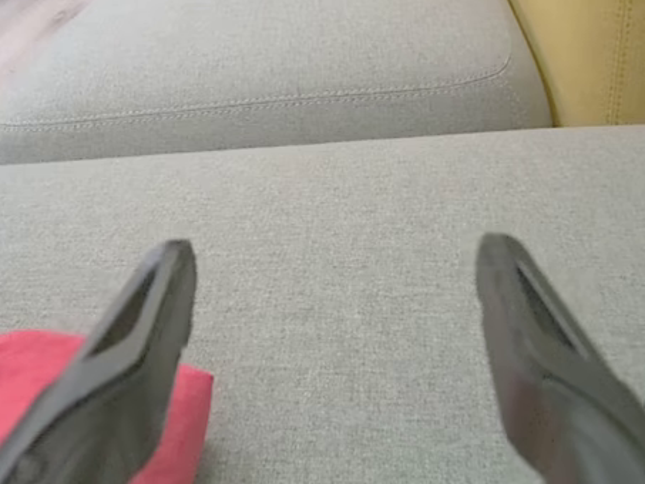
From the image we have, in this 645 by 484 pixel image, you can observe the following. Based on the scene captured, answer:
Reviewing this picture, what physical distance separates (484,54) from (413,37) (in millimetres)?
69

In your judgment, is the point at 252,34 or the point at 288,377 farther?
the point at 252,34

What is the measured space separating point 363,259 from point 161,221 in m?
0.130

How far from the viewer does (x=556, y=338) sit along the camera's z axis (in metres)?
0.087

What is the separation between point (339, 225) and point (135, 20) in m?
0.504

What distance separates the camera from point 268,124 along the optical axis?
63.4 centimetres

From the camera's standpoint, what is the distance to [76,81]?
0.686 meters

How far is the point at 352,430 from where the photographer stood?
267 mm

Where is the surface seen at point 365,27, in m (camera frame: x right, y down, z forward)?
(0.042, -0.212, 0.680)

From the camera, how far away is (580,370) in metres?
0.081

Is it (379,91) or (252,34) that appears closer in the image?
(379,91)

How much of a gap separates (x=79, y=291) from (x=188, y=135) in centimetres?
31.3

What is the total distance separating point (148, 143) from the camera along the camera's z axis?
64.9 cm

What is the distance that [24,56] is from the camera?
1850mm

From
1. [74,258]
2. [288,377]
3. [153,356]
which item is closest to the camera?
[153,356]

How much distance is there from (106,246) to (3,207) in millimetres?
110

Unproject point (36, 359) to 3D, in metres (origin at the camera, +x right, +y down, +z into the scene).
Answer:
(-0.103, 0.042, 0.255)

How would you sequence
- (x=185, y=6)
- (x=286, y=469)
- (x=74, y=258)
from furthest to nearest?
(x=185, y=6), (x=74, y=258), (x=286, y=469)

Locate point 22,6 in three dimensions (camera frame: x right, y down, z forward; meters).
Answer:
(-0.987, -0.775, 2.256)

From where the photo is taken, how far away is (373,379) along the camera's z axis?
284mm

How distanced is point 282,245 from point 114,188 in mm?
150

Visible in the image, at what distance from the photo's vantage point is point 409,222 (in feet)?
1.206
